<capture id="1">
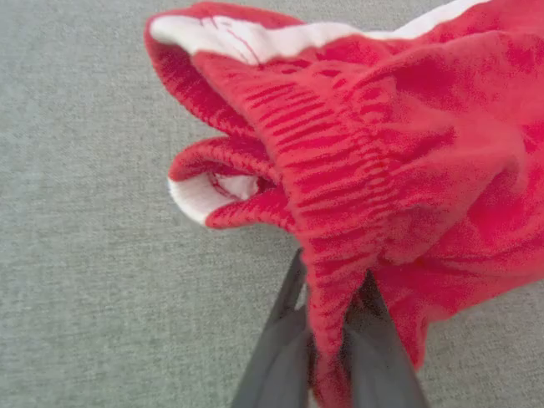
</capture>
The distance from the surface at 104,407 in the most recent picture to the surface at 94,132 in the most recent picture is 106 mm.
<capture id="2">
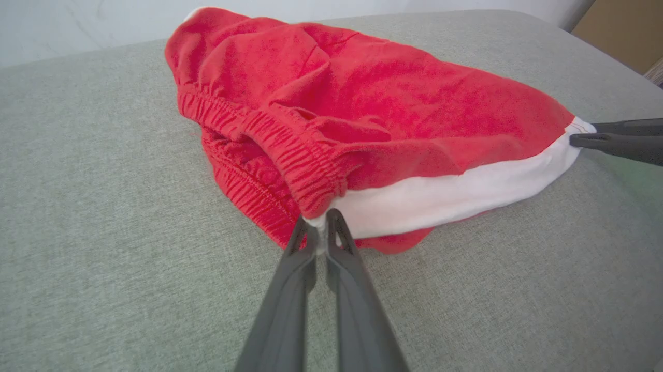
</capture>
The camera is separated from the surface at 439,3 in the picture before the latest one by 257 mm.
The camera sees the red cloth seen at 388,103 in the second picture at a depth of 193 mm.
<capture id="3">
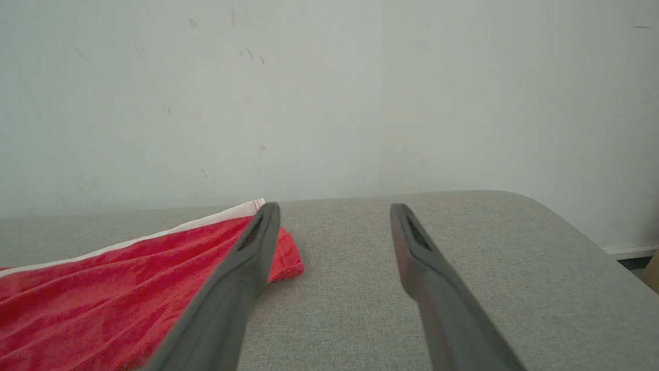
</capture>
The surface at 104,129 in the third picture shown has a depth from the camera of 536 mm.
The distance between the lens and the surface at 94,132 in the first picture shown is 180 mm.
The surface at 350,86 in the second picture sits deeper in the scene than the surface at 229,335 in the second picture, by 62 mm.
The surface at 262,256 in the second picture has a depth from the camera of 144 mm.
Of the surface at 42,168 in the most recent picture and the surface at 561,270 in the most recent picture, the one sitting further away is the surface at 42,168 in the most recent picture.
